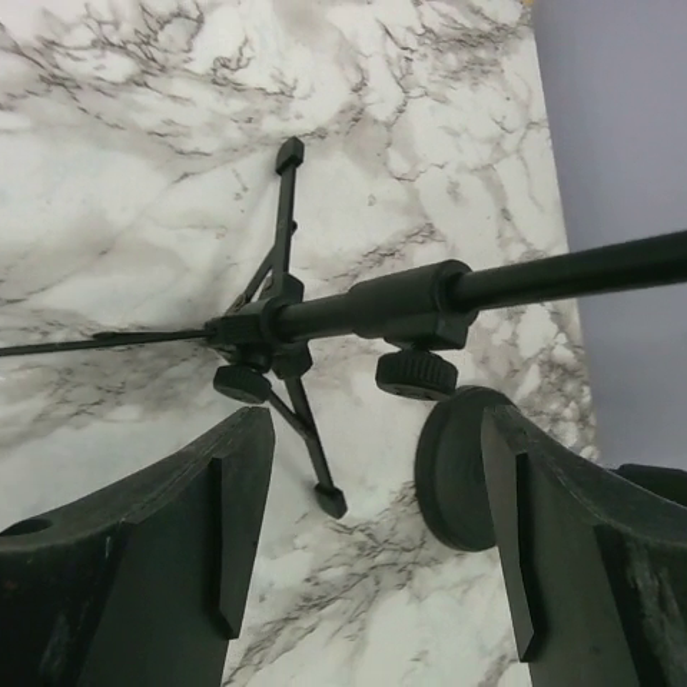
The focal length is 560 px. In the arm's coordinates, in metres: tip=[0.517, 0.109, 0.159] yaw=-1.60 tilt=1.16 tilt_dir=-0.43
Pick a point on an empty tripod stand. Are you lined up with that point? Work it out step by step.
Empty tripod stand: at (411, 304)
Spot straight below the gripper: (176, 423)
Gap right in the image ≈ 0.002 m
Gap up in the image ≈ 0.029 m
Image right, in the arm's axes = (cos(yaw), sin(yaw)) = (cos(-1.60), sin(-1.60)) = (-0.029, -1.000)
Image up, in the arm's axes = (-sin(yaw), cos(yaw)) = (1.000, -0.029)
Move = gap right × image right + gap up × image up = 0.002 × (-0.029, -1.000) + 0.029 × (1.000, -0.029) = (0.029, -0.003) m
Goal = tip + move = (0.517, 0.109) + (0.029, -0.003) = (0.546, 0.106) m
Length of the move = √(0.029² + (-0.003)²) = 0.029 m
Lined up (within 0.02 m)? 0.029 ≥ 0.02, so no
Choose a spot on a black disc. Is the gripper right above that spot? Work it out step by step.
Black disc: at (452, 470)
Spot straight below the gripper: (176, 423)
Gap right in the image ≈ 0.170 m
Gap up in the image ≈ -0.030 m
Image right, in the arm's axes = (cos(yaw), sin(yaw)) = (cos(-1.60), sin(-1.60)) = (-0.029, -1.000)
Image up, in the arm's axes = (-sin(yaw), cos(yaw)) = (1.000, -0.029)
Move = gap right × image right + gap up × image up = 0.170 × (-0.029, -1.000) + (-0.030) × (1.000, -0.029) = (-0.035, -0.169) m
Goal = tip + move = (0.517, 0.109) + (-0.035, -0.169) = (0.482, -0.060) m
Length of the move = √((-0.035)² + (-0.169)²) = 0.173 m
Lined up (within 0.02 m)? 0.173 ≥ 0.02, so no
